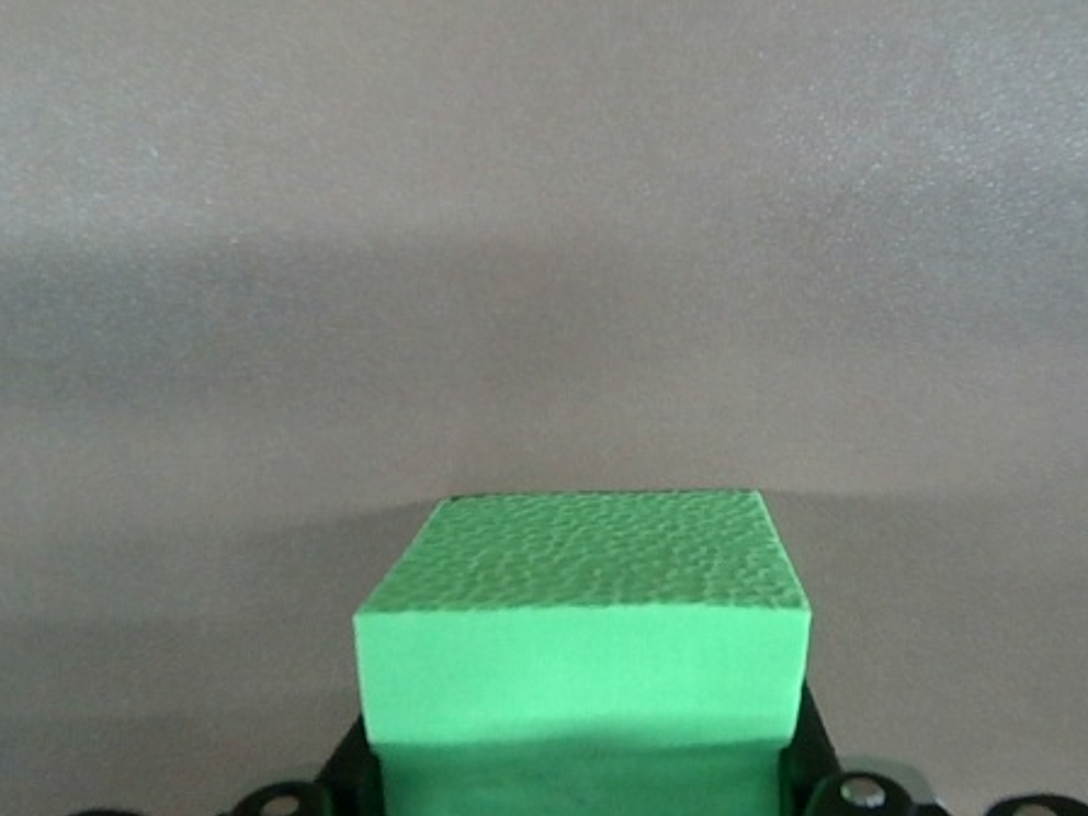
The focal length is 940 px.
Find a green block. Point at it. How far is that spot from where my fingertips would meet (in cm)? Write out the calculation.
Where the fingertips would meet: at (594, 705), depth ≈ 16.4 cm
Green block: at (584, 661), depth ≈ 12.4 cm
Forward = object depth - fingertip depth = 12.4 - 16.4 = -4.0 cm
Right of the fingertips ≈ 0.1 cm
Down from the fingertips ≈ -2.0 cm
Distance = √(forward² + right² + down²) = √((-4.0)² + 0.1² + (-2.0)²) = 4.5 cm
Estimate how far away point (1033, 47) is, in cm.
17.0
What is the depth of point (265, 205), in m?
0.172
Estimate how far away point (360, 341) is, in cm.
17.5
